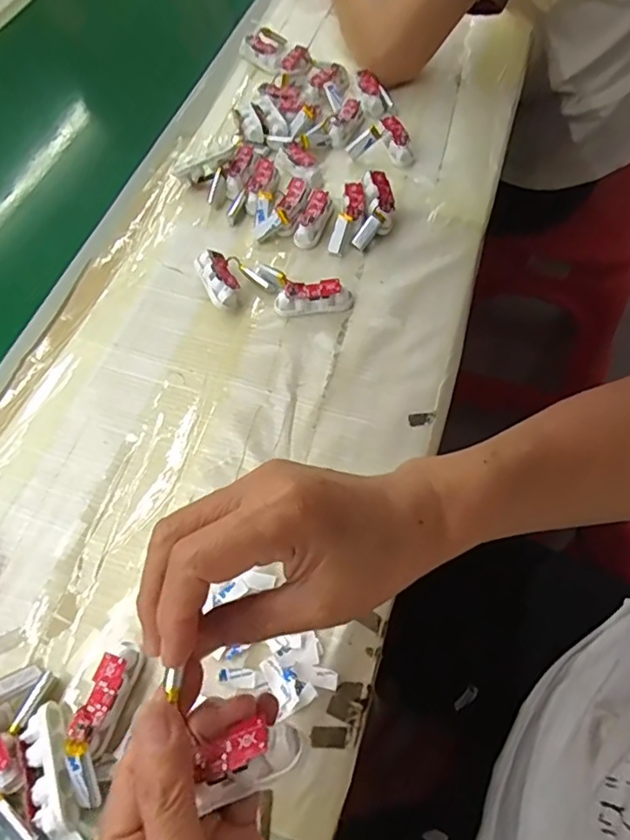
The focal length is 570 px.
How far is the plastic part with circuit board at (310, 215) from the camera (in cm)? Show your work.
Edge pixels: (326, 190), (300, 249)
Actual span ≈ 5.6 cm
Span in the image = √((326 - 300)² + (249 - 190)²) = 64 px
Distance = focal length × actual span / span in the image = 570 × 5.6 / 64 = 49.9 cm
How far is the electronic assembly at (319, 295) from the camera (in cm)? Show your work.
Edge pixels: (274, 301), (353, 296)
Actual span ≈ 6.3 cm
Span in the image = √((353 - 274)² + (301 - 296)²) = 79 px
Distance = focal length × actual span / span in the image = 570 × 6.3 / 79 = 45.5 cm
